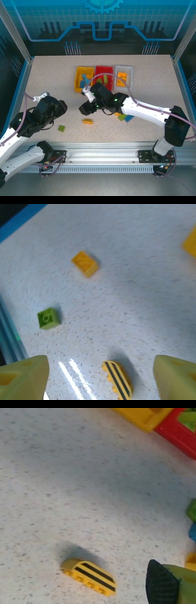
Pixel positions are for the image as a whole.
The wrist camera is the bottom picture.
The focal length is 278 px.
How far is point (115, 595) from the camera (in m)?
0.350
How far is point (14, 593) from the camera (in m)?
0.299
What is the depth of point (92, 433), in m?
0.377
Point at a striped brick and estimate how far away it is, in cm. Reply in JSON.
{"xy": [88, 576], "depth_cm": 30.5}
